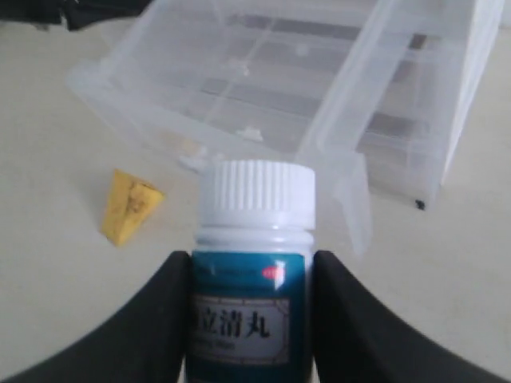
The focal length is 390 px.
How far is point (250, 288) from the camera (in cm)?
9.5
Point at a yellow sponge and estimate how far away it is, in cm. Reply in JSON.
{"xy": [133, 199], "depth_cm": 40.3}
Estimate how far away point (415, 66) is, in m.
0.265
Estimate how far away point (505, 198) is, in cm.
34.5
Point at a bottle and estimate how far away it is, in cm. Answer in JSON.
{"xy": [252, 254], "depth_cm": 9.7}
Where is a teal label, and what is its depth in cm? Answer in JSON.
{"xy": [247, 335], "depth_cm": 9.4}
